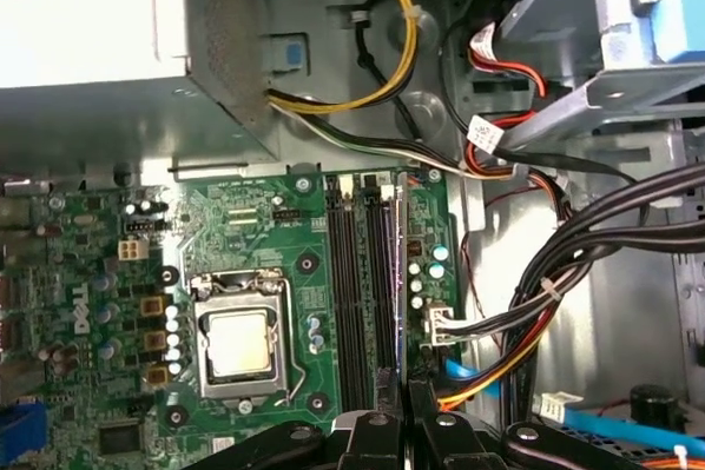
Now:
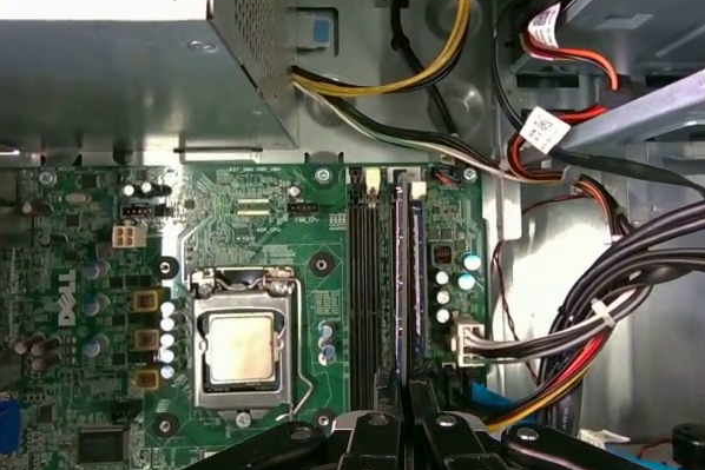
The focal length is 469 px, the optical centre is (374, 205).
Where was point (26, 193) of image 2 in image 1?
[38, 218]
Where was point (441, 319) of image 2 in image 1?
[415, 306]
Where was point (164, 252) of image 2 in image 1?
[165, 262]
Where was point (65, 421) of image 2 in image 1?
[86, 418]
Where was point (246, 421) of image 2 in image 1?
[248, 407]
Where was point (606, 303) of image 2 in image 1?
[553, 280]
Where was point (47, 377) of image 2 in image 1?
[68, 380]
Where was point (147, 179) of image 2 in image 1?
[146, 198]
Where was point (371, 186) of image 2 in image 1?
[346, 191]
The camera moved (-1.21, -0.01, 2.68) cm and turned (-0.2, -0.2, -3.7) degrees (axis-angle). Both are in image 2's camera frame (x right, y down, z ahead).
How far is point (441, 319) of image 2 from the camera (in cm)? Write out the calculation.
In image 1: (415, 306)
Lens distortion: small
Without the rotation = (415, 306) rotated by (0.2, 0.2, 3.7) degrees = (410, 307)
Disparity in x = 410 - 441 = -31 px
Pixels from centre = 410 - 374 = 36 px
Depth = (focal length * move right - pixels from centre * move ahead) / disparity = (469 * (-1.21) - 36 * 2.68) / (-31) = (-567.49 - 96.48) / (-31) = -663.97 / (-31) = 21.4 cm
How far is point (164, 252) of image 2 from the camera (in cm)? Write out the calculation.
In image 1: (165, 262)
Lens distortion: small
Without the rotation = (165, 262) rotated by (0.2, 0.2, 3.7) degrees = (164, 247)
Disparity in y = 247 - 252 = -5 px, too small to triangulate
Estimated depth ~ 22.4 cm
